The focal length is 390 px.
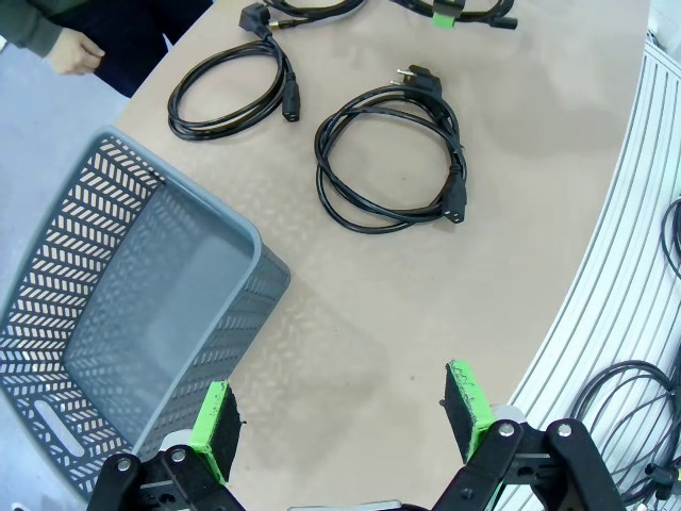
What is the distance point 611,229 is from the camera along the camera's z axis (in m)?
0.48

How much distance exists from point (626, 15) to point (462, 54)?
12.98 inches

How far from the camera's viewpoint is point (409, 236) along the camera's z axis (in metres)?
0.38

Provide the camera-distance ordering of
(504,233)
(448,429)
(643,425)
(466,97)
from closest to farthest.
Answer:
(448,429), (504,233), (466,97), (643,425)

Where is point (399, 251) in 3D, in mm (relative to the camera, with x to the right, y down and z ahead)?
(58, -9, 374)

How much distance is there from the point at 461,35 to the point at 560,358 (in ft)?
1.47

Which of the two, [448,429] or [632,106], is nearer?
[448,429]

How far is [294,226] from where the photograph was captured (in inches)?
15.42

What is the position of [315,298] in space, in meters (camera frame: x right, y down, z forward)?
(-0.024, 0.037, 0.376)

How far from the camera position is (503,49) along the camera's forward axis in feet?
1.30

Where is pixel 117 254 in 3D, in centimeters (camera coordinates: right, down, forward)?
(-26.6, -0.7, 40.8)

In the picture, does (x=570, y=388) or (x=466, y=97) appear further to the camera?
(x=570, y=388)

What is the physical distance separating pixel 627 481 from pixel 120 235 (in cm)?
80.9

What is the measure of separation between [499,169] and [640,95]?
443 mm

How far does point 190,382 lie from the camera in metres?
0.27

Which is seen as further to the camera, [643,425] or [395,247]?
[643,425]

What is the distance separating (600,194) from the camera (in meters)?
0.35

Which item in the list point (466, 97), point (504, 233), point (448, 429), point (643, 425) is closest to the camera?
point (448, 429)

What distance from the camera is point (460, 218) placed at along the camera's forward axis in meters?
0.34

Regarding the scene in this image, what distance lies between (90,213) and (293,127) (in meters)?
0.24

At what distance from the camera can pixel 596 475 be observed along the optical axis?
2.61 inches

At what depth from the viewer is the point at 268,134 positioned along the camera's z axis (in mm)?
414

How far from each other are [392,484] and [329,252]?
243mm
